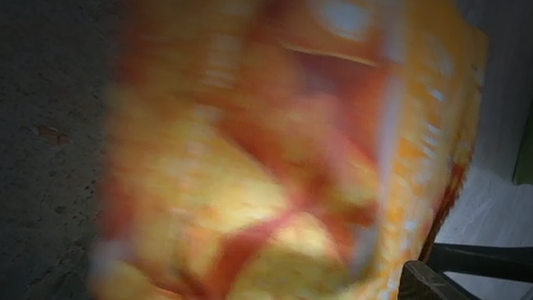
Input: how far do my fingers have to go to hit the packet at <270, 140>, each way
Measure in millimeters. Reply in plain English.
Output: 1mm left, 38mm up and 5mm back to reach the packet at <270, 140>.
